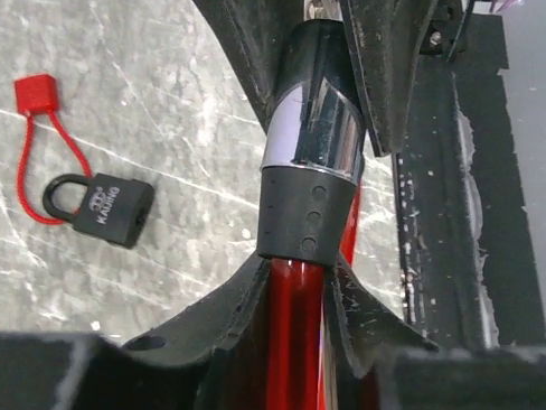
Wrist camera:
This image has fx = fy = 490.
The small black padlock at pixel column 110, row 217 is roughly 5.1 cm across.
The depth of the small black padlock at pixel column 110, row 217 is 39.3 cm.
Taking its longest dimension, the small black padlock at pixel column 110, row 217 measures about 9.2 cm.
